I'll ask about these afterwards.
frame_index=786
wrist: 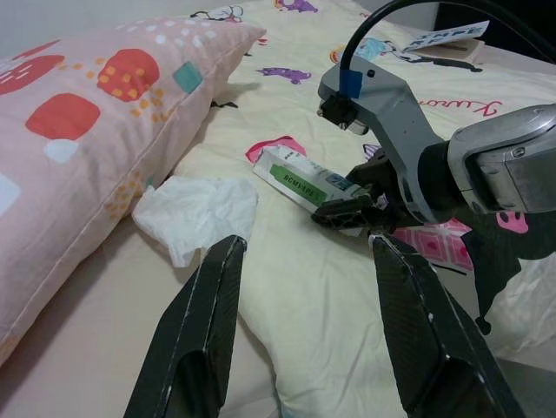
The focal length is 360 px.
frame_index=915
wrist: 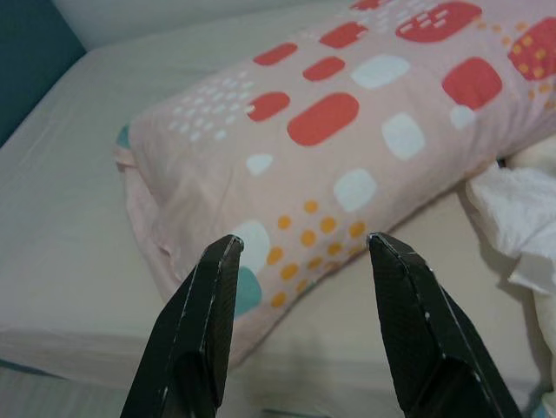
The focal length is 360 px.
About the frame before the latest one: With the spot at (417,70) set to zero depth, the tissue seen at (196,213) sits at -32.2 cm.
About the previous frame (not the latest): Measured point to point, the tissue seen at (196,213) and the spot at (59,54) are 24.8 cm apart.
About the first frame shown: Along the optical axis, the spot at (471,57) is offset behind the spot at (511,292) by 35.4 cm.
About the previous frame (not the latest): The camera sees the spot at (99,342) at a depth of 29.4 cm.
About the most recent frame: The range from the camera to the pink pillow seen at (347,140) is 33.5 cm.
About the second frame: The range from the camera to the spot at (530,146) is 40.5 cm.
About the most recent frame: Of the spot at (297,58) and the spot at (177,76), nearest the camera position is the spot at (297,58).
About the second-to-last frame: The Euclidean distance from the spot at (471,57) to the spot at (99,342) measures 78.1 cm.
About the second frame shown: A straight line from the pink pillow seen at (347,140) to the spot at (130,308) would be 33.8 cm long.
